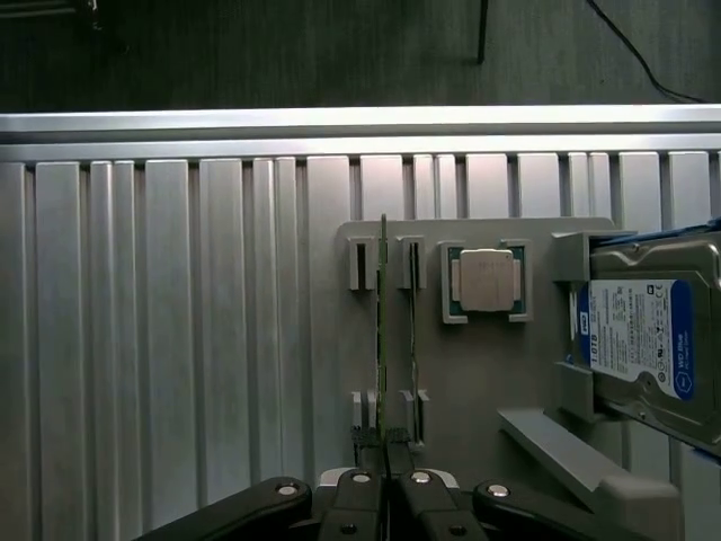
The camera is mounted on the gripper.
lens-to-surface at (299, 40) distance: 1178mm
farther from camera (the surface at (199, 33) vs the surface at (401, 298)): the surface at (199, 33)
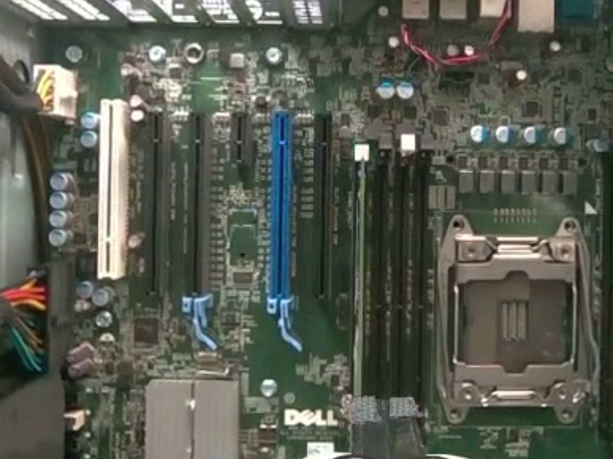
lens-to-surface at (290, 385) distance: 318mm
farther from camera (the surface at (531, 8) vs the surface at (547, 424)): the surface at (547, 424)
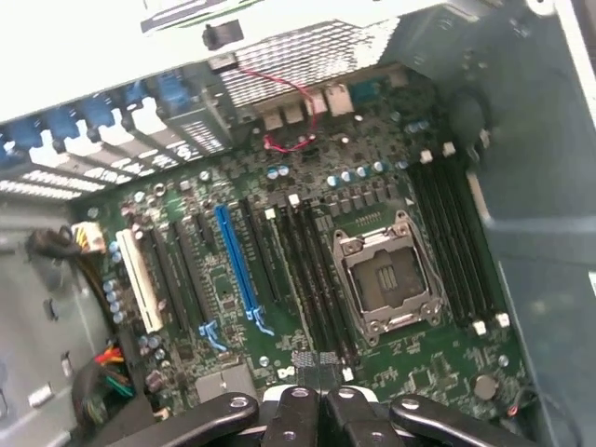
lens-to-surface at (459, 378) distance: 313mm
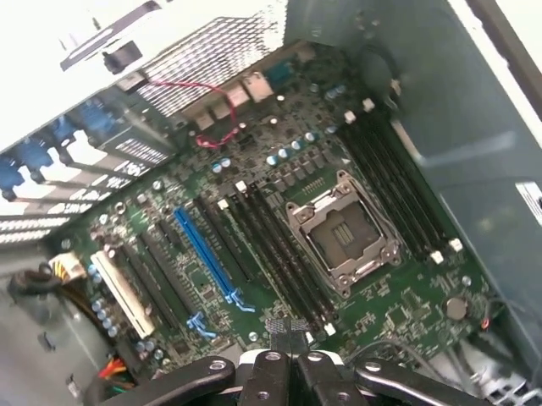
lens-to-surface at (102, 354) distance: 290mm
